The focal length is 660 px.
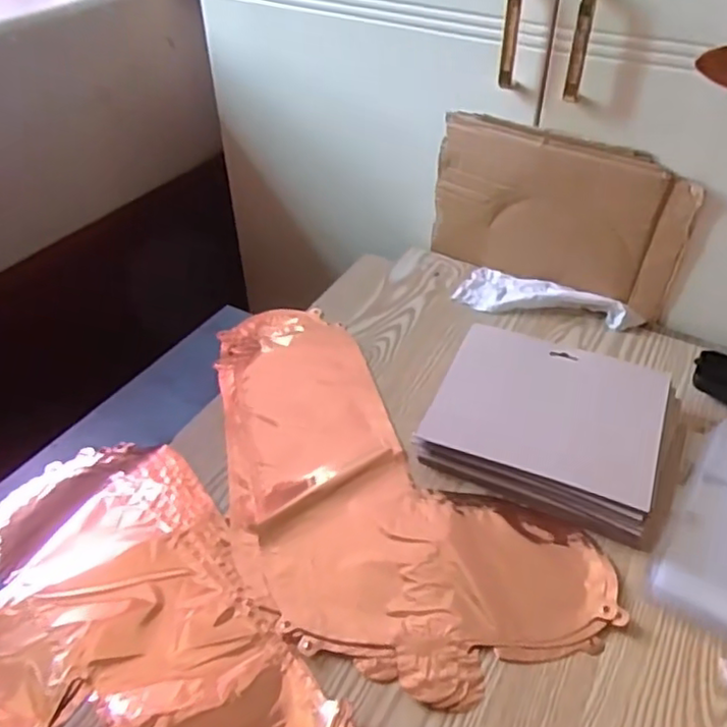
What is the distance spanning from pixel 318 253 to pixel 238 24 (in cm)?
37.2

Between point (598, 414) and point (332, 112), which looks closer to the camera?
point (598, 414)

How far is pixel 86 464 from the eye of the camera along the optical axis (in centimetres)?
62.7

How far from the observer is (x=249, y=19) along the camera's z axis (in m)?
0.92

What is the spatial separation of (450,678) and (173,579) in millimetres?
218

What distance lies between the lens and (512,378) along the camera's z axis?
62.7 cm

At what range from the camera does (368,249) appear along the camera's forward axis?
116.2 centimetres

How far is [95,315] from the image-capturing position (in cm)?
108.0

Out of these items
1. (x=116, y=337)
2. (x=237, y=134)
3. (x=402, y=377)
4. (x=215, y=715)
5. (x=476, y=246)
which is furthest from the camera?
(x=116, y=337)

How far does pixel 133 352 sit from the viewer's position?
115.0 cm

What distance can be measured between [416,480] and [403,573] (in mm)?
94

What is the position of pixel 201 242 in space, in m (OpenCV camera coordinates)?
(-0.296, -0.220, 1.205)

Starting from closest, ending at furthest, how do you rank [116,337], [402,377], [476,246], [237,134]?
[402,377] → [476,246] → [237,134] → [116,337]

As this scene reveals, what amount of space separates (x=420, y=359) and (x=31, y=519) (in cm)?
39.6

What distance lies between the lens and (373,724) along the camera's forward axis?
43.5 cm

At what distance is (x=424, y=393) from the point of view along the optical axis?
665mm

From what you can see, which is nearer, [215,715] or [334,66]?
[215,715]

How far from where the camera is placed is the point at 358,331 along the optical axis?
74.1 centimetres

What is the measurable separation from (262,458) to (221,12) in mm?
641

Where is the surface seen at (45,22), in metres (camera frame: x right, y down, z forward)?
(-0.456, -0.488, 0.946)

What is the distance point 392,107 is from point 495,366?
612mm

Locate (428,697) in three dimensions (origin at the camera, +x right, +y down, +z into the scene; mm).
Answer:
(44, 225, 445)

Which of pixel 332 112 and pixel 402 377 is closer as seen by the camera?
pixel 402 377
